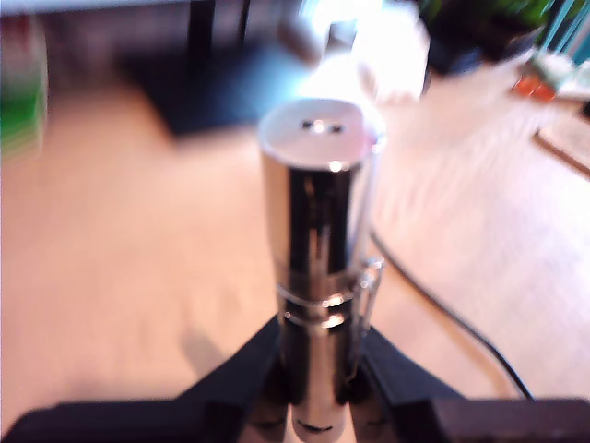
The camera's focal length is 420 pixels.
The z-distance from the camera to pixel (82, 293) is 279 mm.
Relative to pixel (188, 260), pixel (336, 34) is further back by 227 mm.
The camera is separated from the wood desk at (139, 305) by 279 mm.
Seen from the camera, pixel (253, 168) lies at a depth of 398 mm.
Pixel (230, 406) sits 72 mm from the camera.
